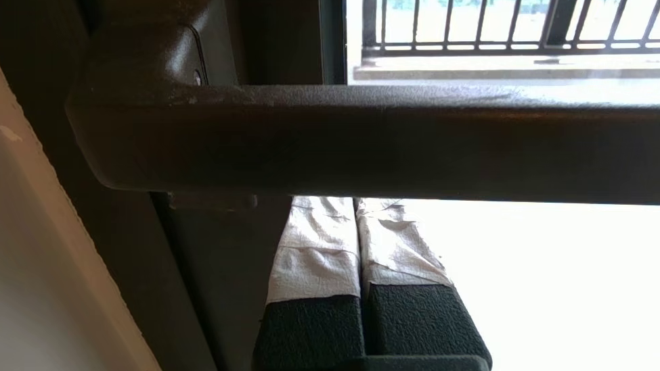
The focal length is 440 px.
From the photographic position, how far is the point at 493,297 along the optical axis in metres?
1.25

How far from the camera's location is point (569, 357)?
3.675 ft

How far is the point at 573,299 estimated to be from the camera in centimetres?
123.3

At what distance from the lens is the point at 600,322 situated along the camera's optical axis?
1.19m

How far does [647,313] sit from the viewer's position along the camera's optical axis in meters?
1.20

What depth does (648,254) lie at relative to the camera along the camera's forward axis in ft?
4.37

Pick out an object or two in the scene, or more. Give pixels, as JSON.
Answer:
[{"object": "handle", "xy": [401, 144]}]

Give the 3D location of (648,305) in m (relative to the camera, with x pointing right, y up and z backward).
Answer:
(0.850, -0.321, -1.219)

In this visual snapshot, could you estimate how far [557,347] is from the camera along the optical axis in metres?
1.14

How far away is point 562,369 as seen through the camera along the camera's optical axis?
1100 millimetres
